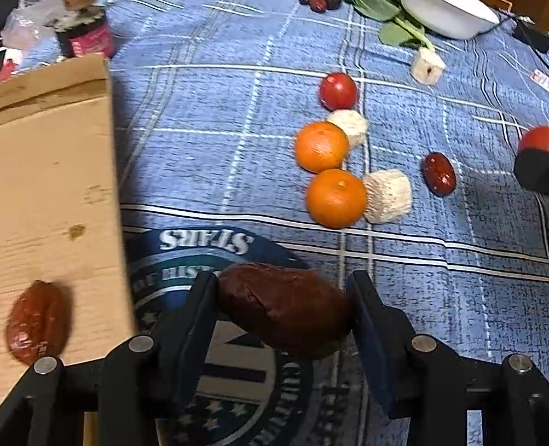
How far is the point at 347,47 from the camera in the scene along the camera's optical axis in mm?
298

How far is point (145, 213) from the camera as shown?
18.7cm

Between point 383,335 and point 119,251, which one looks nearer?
point 383,335

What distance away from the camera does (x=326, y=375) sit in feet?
0.472

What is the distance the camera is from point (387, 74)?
270mm

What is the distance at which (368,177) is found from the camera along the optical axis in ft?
0.597

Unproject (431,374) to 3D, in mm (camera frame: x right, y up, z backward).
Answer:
(36, -36, -68)

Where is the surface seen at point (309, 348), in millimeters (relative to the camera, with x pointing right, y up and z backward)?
(11, -40, -101)

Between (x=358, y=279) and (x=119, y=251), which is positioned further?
(x=119, y=251)

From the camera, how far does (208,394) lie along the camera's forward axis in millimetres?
137

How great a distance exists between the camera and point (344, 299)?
108 mm

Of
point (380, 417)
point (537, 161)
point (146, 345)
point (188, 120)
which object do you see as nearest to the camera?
point (146, 345)

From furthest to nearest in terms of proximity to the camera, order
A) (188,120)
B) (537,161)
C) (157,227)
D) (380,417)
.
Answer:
(188,120) > (157,227) > (380,417) > (537,161)

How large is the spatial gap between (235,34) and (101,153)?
0.625 ft

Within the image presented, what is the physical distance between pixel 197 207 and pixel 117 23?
290 mm

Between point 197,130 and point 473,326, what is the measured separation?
0.216 m

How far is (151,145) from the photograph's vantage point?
21.8cm

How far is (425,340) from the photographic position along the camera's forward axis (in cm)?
7.8

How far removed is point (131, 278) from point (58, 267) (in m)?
0.045

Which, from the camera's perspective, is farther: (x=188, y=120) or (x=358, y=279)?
(x=188, y=120)

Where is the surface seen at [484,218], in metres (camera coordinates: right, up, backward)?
(0.139, 0.001, -0.194)

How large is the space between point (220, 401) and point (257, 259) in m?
0.075

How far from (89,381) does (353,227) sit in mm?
154
